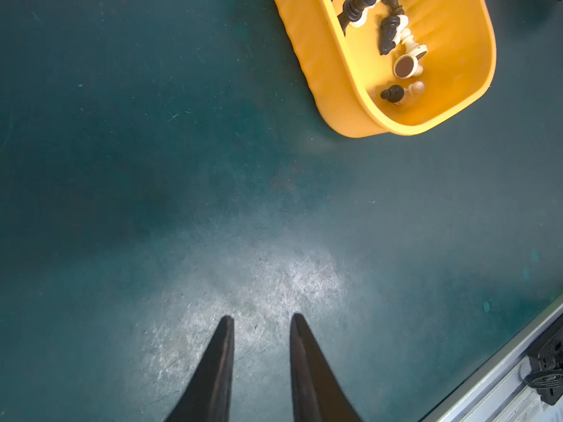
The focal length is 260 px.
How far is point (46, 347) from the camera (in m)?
0.152
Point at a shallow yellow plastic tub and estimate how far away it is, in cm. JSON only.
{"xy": [349, 74], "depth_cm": 16.6}
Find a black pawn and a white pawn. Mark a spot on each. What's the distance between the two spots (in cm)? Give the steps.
Black pawn: pixel (394, 93), depth ≈ 24.5 cm
White pawn: pixel (417, 49), depth ≈ 25.1 cm
Gap across the image ≈ 5.0 cm
Depth gap = 25.1 - 24.5 = 0.6 cm
Straight-line distance = √(gap across the image² + depth gap²) = √(5.0² + 0.6²) = 5.0 cm
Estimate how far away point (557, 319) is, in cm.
33.6
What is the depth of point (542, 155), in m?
0.352
